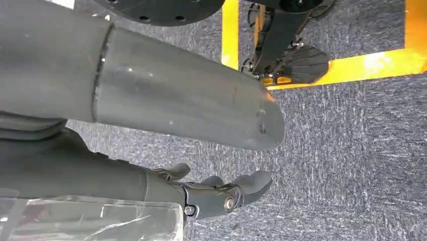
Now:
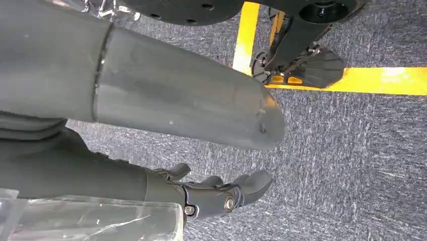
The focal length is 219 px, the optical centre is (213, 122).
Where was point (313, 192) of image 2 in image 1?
[322, 186]
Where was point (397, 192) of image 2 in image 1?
[404, 172]
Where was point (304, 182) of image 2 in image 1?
[311, 178]
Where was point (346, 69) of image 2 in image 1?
[330, 62]
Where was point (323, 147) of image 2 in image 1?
[323, 140]
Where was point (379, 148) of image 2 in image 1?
[378, 131]
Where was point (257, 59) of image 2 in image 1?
[244, 66]
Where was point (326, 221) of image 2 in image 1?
[340, 214]
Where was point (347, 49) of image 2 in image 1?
[328, 43]
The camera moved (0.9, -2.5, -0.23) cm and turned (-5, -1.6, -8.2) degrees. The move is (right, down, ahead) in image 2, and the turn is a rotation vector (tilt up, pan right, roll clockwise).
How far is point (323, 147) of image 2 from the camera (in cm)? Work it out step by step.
Same point in image 1: (323, 140)
Lens distortion: small
Corrected for the turn = (323, 140) rotated by (5, 1.6, 8.2) degrees = (328, 137)
Parallax in y = 137 - 147 = -10 px
Pixels from centre = 137 - 122 = 15 px
Depth = (focal length * move down - pixels from centre * move ahead) / parallax = (219 * (-2.5) - 15 * (-0.23)) / (-10) = (-547.5 - (-3.45)) / (-10) = -544.05 / (-10) = 54.4 cm
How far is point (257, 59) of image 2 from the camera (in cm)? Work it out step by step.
Same point in image 1: (244, 66)
Lens distortion: small
Corrected for the turn = (244, 66) rotated by (5, 1.6, 8.2) degrees = (260, 51)
Parallax in y = 51 - 59 = -8 px, too small to triangulate
Estimated depth: about 63.7 cm
